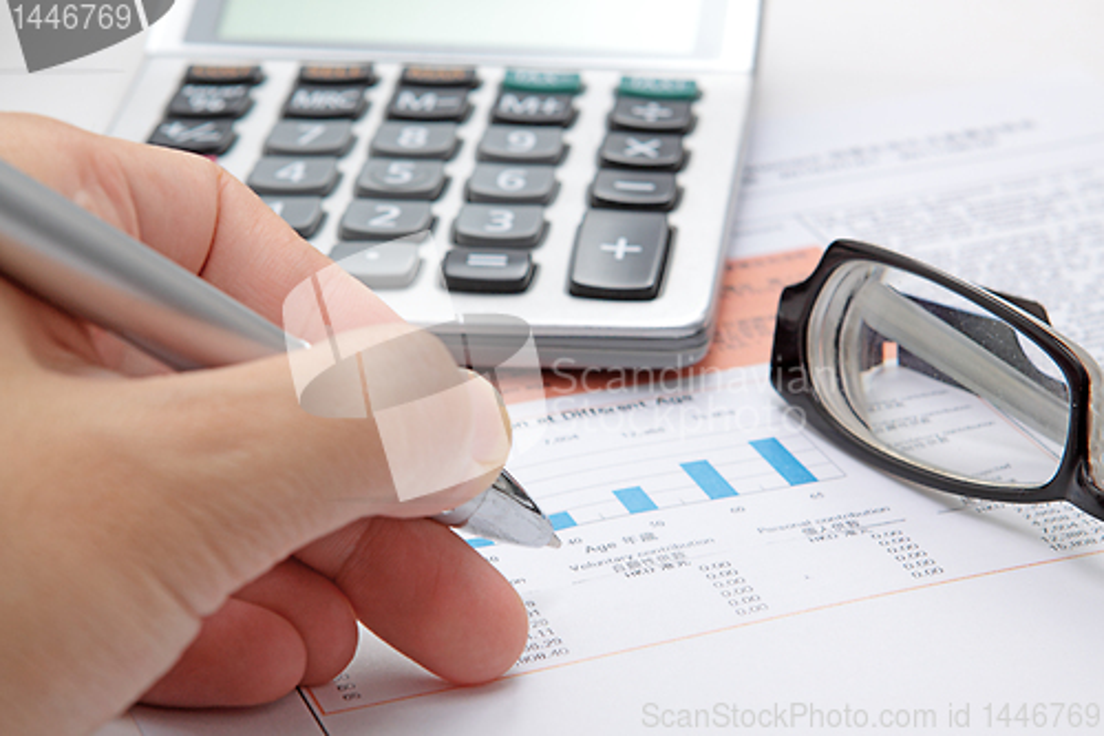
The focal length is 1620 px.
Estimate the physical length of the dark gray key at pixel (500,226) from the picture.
Probably 1.4 centimetres.
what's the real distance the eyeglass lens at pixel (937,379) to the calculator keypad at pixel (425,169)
Roughly 9.2 centimetres.
